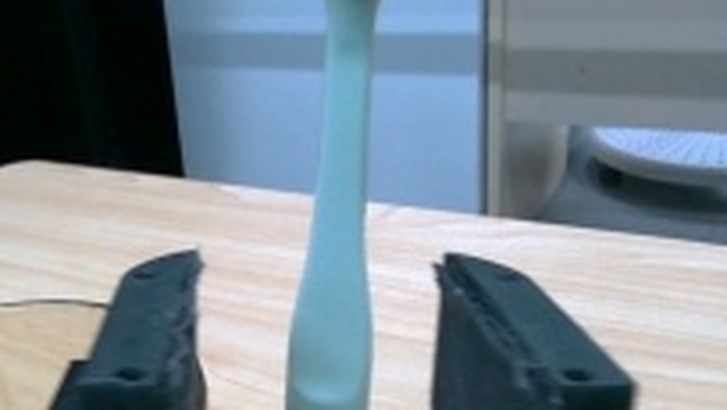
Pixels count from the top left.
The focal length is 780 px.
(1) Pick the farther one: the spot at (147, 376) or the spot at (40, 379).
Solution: The spot at (40, 379).
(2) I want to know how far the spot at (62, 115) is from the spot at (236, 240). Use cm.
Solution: ~131 cm.
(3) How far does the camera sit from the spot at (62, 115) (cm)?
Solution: ~158 cm.
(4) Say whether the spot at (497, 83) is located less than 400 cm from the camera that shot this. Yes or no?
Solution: Yes.
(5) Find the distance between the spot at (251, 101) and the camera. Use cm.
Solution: ~174 cm.
